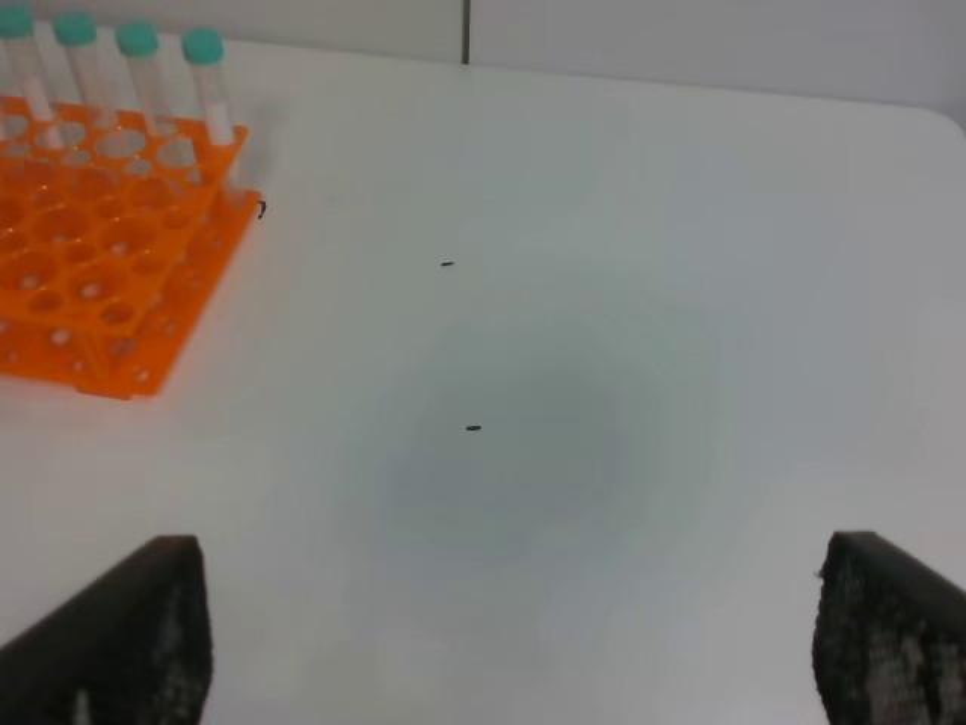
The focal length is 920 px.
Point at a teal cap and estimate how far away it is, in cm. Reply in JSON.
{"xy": [203, 49], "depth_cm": 48.3}
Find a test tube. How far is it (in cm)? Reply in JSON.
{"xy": [18, 38], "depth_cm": 48.0}
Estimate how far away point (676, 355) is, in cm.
50.6
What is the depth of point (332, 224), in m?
0.567
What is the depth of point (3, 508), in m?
0.432
